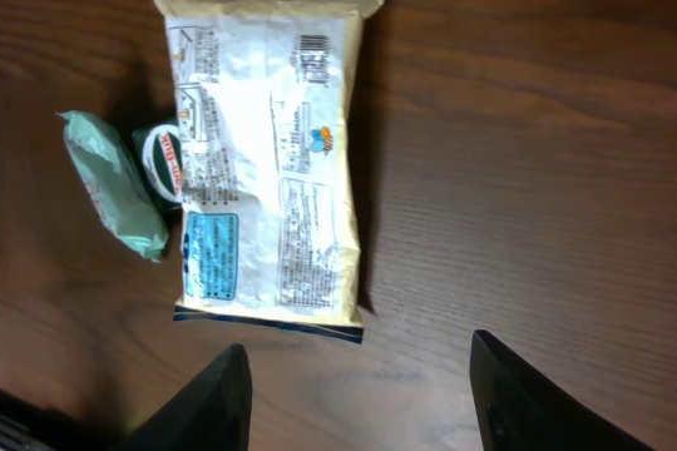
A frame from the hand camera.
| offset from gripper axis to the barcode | left 2.0 cm; up 6.9 cm |
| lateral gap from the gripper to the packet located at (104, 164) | left 17.5 cm |
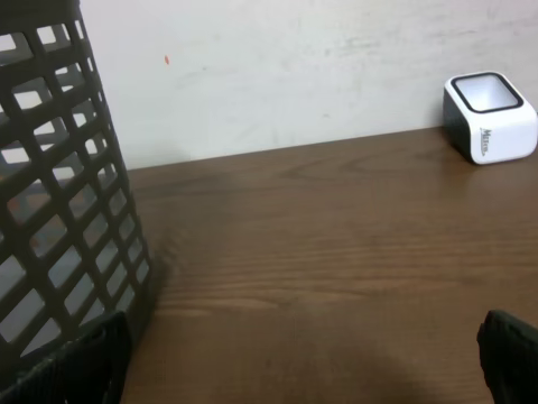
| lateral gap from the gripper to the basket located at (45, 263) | left 13.9 cm |
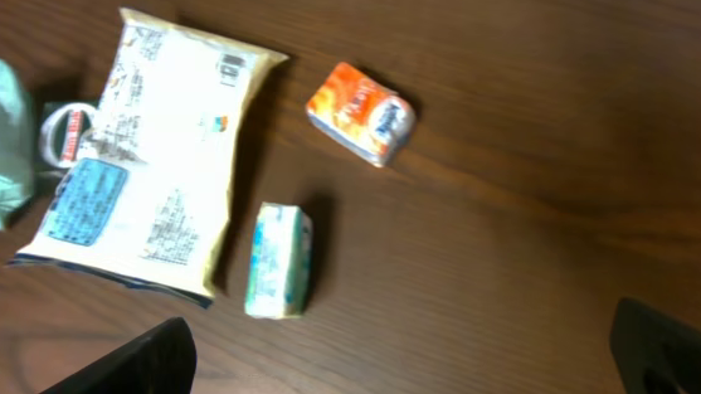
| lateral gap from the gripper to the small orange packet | left 2.6 cm |
